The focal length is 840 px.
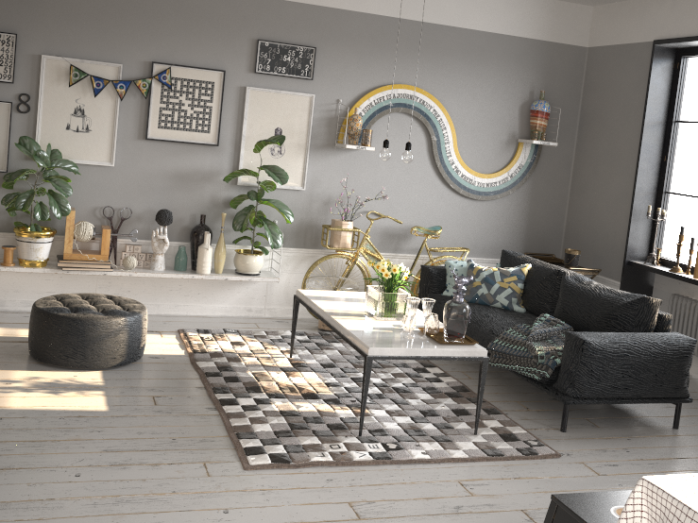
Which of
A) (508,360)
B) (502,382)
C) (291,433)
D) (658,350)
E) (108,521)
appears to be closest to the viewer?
(108,521)

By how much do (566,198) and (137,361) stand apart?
434 centimetres

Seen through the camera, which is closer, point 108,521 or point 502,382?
point 108,521

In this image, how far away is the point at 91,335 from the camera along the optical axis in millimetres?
5125

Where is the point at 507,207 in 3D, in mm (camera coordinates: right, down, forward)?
(1458, -500, 7667)

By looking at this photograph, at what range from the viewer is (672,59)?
22.3ft

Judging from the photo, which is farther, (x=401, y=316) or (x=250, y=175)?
(x=250, y=175)

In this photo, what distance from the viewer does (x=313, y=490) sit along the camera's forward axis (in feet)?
12.7

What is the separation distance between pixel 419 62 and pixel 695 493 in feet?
17.7

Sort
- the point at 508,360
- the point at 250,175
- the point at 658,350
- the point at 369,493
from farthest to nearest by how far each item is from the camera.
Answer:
the point at 250,175 > the point at 508,360 > the point at 658,350 > the point at 369,493

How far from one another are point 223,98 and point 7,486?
12.5ft

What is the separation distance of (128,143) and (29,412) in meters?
2.65

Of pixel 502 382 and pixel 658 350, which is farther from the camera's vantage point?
pixel 502 382

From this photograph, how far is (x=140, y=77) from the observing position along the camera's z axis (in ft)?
21.0

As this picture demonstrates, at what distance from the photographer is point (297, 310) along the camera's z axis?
19.0ft

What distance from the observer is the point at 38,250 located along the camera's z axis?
6.11 m

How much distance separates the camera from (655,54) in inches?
265

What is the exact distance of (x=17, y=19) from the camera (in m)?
6.04

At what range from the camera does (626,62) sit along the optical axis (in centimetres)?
711

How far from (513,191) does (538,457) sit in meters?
3.52

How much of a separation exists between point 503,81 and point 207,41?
268cm

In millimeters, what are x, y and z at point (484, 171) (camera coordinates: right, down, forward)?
(1221, -816, 7522)

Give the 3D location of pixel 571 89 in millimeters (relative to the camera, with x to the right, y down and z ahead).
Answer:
(2067, -1597, 7661)
